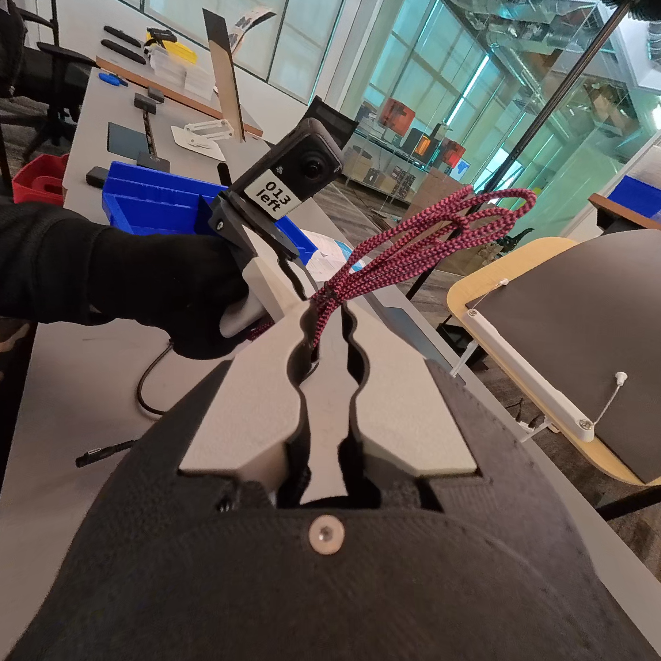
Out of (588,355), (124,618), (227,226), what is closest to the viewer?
(124,618)

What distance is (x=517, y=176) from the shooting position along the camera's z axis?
15.044ft

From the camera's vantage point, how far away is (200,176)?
882 millimetres

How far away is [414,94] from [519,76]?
1.504 metres

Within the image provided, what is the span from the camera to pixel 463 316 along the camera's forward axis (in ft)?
1.514

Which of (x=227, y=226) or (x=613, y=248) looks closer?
(x=227, y=226)

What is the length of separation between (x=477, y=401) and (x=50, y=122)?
8.695 ft

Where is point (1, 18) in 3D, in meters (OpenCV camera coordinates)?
(-1.342, -1.270, 1.193)

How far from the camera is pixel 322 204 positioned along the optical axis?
3.802m

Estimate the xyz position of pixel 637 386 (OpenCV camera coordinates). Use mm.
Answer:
(367, 67, 354)

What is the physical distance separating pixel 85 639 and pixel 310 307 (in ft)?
0.331

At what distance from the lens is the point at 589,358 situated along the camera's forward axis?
383 mm

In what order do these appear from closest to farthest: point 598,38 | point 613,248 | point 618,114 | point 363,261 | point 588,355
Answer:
point 588,355, point 613,248, point 363,261, point 598,38, point 618,114

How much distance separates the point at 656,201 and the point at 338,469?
1.723 m

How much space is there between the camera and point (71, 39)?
10.441 feet

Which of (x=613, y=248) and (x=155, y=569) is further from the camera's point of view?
(x=613, y=248)

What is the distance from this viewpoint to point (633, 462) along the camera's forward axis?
318 millimetres

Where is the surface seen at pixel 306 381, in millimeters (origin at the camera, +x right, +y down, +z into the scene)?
(-38, 76, 440)

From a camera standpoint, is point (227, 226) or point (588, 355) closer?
point (227, 226)

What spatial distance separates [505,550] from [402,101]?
245.50 inches

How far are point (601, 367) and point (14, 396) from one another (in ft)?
2.227

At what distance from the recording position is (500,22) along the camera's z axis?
3920 millimetres

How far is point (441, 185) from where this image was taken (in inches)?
130.00
